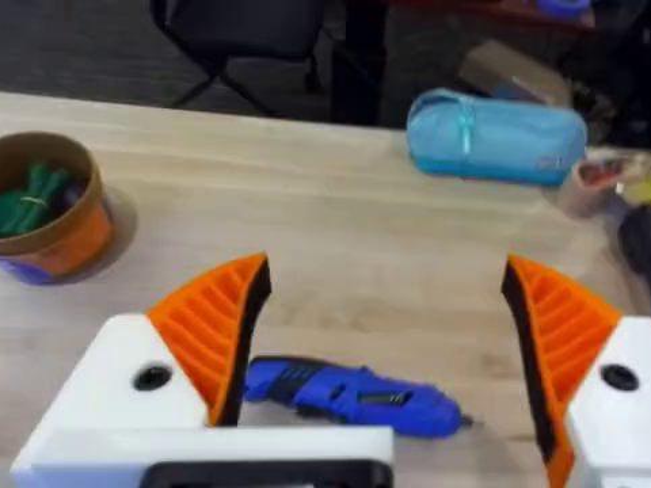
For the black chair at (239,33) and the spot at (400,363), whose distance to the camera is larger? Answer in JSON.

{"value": "black chair at (239,33)"}

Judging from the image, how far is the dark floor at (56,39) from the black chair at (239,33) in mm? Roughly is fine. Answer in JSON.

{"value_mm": 1170}

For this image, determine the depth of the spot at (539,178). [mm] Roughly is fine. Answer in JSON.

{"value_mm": 646}

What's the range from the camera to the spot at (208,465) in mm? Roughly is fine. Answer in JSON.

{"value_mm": 103}

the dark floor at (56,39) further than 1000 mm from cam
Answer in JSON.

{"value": true}

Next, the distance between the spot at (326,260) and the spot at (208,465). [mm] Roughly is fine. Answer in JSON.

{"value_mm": 481}

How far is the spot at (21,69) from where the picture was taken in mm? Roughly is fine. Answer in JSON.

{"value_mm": 2011}

